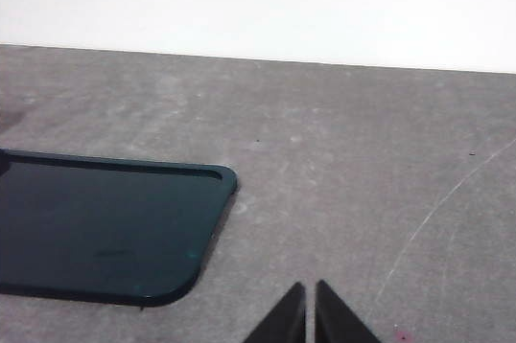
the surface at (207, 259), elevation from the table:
0.0 in
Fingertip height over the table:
4.6 in
